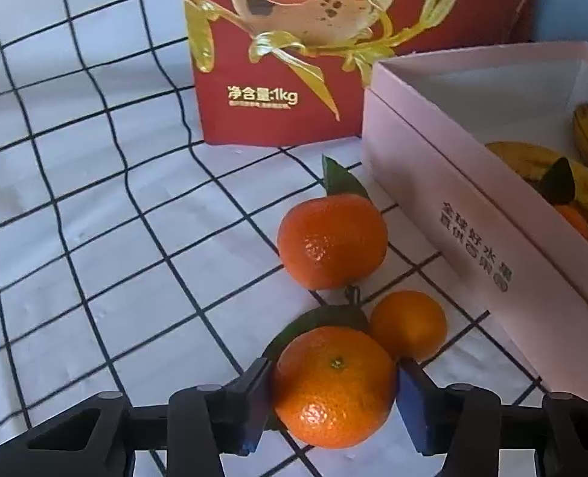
From the look of it, the point at (484, 111) is ten inches from the camera.
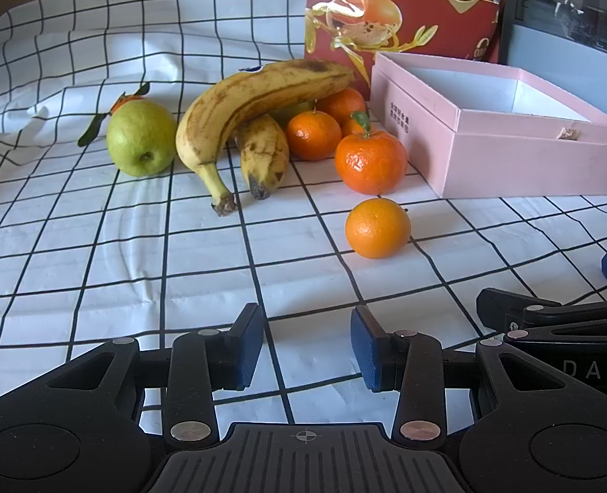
From the look of it, the point at (570, 160) is ten inches from the camera.
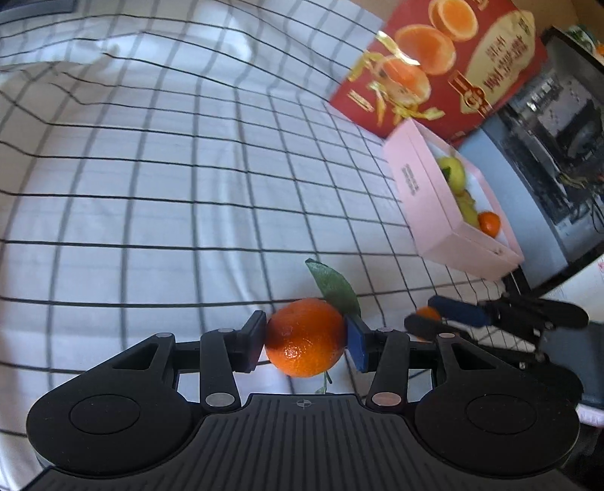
From the look of it, the point at (518, 233) is fifteen inches from the camera.
